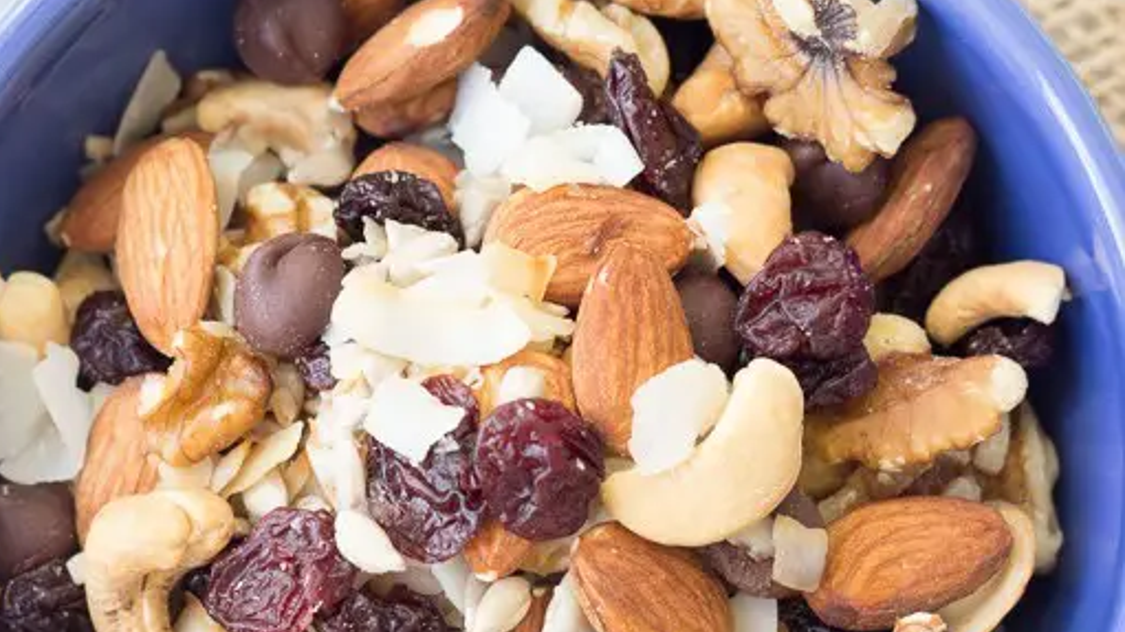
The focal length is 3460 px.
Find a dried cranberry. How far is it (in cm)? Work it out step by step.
Pixel: (430, 485)
Opposite edges: (412, 558), (452, 379)
Apparent size = √((452 − 412)² + (558 − 379)²) = 183 px
Real size ≈ 1.8 cm
Depth = focal length × real size / apparent size = 3460 × 1.8 / 183 = 34.0 cm
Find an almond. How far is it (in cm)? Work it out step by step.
Pixel: (168, 238)
Opposite edges: (161, 351), (175, 139)
Apparent size = √((175 − 161)² + (351 − 139)²) = 212 px
Real size ≈ 2.2 cm
Depth = focal length × real size / apparent size = 3460 × 2.2 / 212 = 35.9 cm
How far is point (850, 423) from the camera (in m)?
0.354
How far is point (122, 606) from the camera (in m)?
0.354
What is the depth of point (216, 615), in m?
0.353
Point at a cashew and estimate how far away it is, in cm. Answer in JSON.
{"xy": [148, 575], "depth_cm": 35.3}
